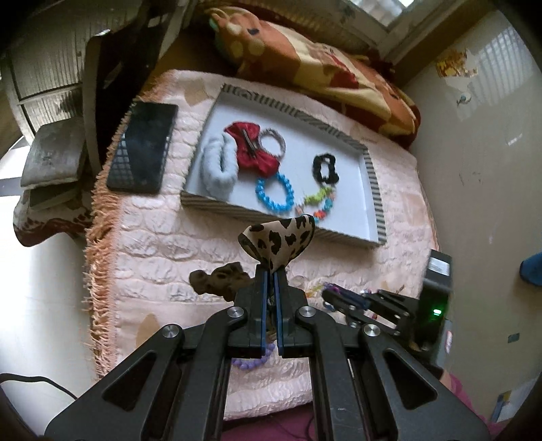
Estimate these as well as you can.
Is point <405, 126> more than 10 inches from where the picture was taken? Return a boolean.

true

Less than 30 inches between the lens and point <418, 290>? Return a boolean.

true

Now determine: point <101, 194> or point <399, 257>, which is farther from the camera?

point <399, 257>

depth of point <211, 163>

8.6 inches

Need depth of point <155, 111> from the camera.

9.9 inches

